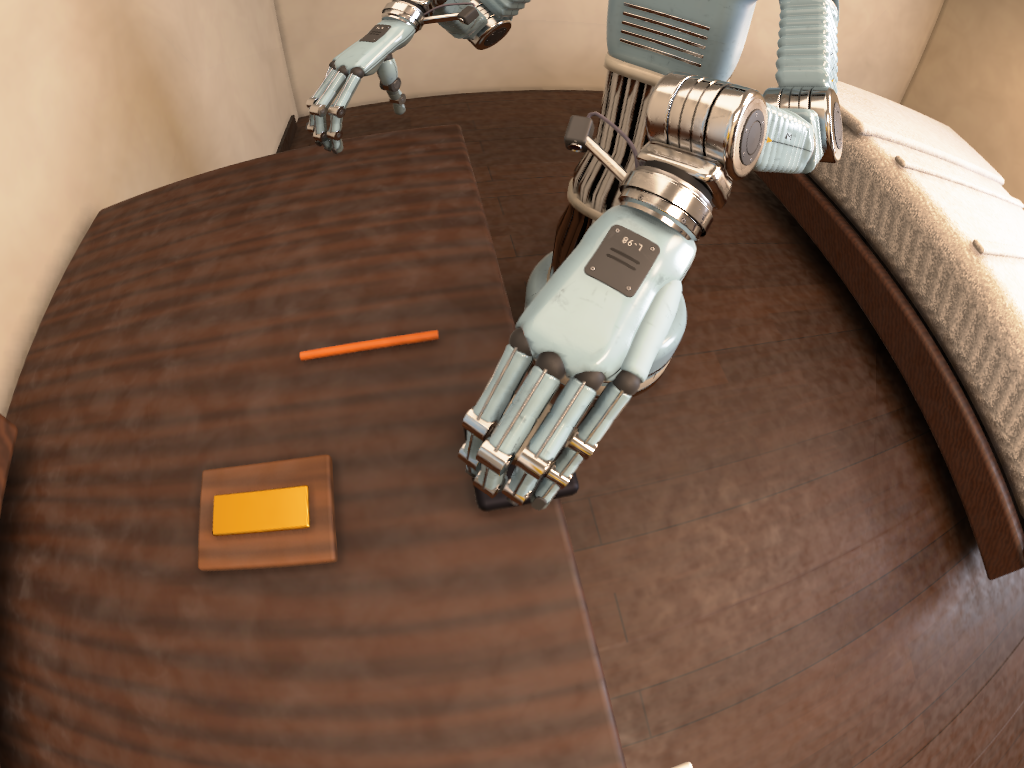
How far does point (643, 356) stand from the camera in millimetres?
258

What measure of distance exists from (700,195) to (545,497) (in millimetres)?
216

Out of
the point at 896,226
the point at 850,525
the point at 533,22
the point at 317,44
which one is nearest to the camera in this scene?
the point at 850,525

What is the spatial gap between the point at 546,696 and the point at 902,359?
5.746 ft

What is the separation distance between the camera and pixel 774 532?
3.696 feet

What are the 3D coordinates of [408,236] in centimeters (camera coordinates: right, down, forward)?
(-13.4, -19.1, 57.0)

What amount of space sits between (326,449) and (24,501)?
1.480 ft

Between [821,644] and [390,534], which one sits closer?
[390,534]

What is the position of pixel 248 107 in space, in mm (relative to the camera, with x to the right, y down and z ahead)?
(-1128, -1183, 1513)

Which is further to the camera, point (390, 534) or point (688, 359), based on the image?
point (688, 359)

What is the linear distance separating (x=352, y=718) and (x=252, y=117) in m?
2.168

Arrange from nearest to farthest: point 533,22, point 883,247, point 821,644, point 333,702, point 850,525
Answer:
point 333,702 → point 821,644 → point 850,525 → point 883,247 → point 533,22

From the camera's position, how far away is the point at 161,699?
10.36 inches

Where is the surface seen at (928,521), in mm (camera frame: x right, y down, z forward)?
(1477, 488, 1122)

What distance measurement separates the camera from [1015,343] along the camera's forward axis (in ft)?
2.679

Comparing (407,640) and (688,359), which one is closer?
(407,640)

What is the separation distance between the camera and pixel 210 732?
0.257 metres

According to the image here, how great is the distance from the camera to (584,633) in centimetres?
33.4

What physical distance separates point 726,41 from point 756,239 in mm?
1484

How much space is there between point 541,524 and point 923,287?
1698 millimetres

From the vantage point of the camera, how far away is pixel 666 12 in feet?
1.787

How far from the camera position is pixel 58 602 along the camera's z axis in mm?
286

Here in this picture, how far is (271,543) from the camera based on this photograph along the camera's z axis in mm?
346
